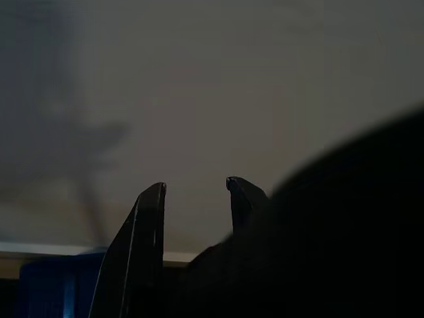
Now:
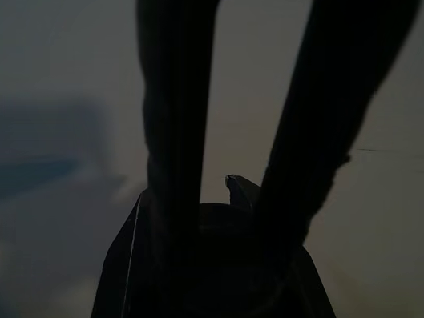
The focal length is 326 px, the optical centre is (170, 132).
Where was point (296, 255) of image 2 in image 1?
on the gripper
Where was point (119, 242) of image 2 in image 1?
on the gripper
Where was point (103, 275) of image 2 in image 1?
on the gripper
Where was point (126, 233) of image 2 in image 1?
on the gripper
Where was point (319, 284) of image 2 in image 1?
on the gripper
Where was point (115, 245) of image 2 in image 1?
on the gripper
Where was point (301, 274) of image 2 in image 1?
on the gripper
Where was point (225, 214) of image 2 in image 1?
on the gripper
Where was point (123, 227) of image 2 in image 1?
on the gripper
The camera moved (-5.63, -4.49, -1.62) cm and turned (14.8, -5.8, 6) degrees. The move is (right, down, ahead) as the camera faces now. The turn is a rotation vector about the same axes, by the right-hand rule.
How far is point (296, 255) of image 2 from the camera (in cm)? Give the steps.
Same point in image 1: it moves with the camera, so can't triangulate
Depth by eye: about 7.0 cm
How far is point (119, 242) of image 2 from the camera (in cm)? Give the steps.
Same point in image 1: it moves with the camera, so can't triangulate
Depth by eye: about 7.3 cm
